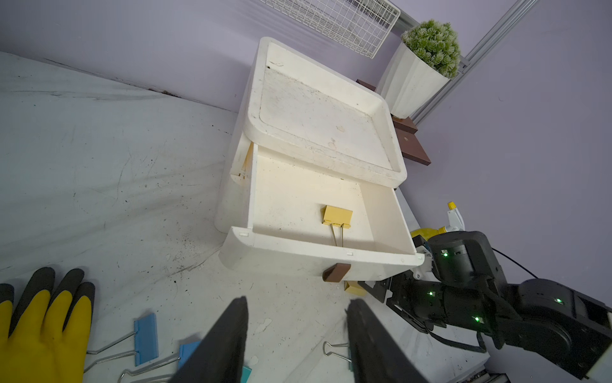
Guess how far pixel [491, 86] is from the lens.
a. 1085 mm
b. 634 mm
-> b.
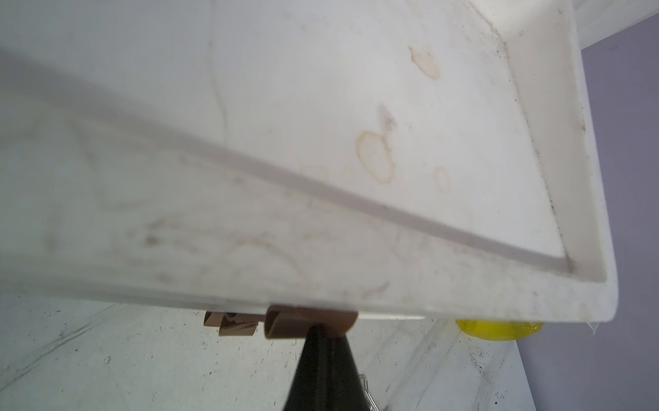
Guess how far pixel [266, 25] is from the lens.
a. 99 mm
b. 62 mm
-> b.
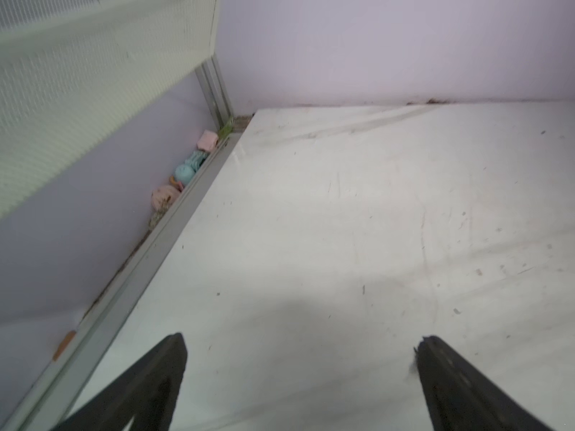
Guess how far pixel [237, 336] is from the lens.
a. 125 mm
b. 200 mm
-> b.
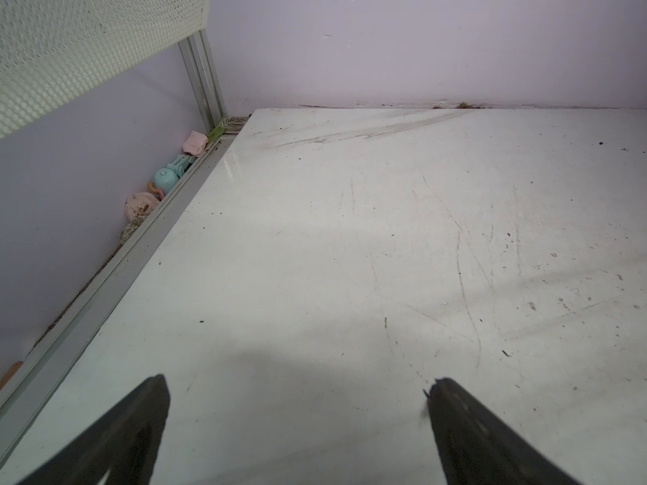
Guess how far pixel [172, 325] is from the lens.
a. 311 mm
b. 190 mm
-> b.
